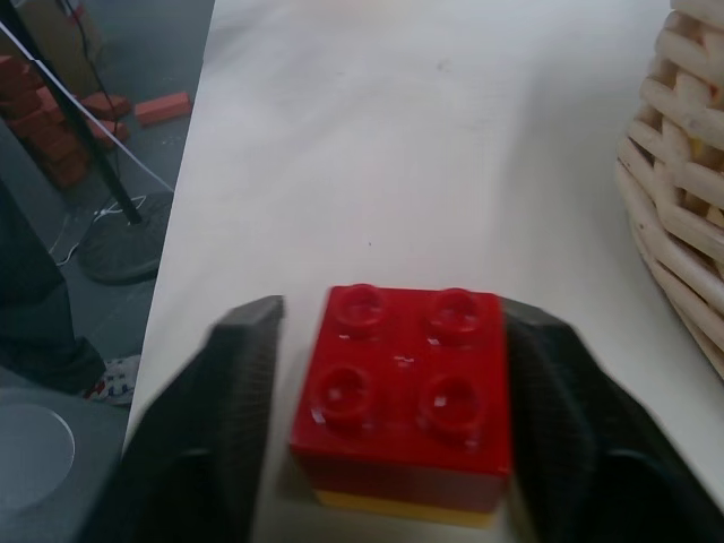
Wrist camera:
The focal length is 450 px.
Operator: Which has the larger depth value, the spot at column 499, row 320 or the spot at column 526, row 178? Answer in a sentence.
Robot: The spot at column 526, row 178 is more distant.
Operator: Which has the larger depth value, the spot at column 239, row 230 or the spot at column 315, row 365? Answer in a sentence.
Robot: The spot at column 239, row 230 is more distant.
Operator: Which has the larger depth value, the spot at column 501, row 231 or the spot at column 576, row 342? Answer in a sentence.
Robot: The spot at column 501, row 231 is more distant.
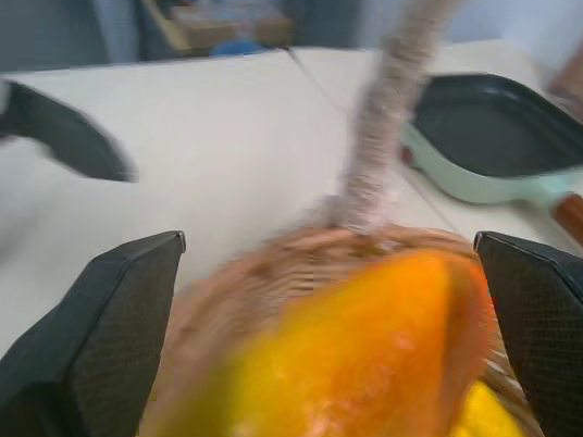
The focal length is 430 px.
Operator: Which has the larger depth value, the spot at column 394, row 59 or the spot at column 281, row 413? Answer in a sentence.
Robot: The spot at column 394, row 59 is more distant.
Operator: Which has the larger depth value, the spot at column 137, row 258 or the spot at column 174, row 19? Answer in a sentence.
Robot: The spot at column 174, row 19 is more distant.
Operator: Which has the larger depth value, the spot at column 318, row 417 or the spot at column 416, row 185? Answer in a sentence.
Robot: The spot at column 416, row 185 is more distant.
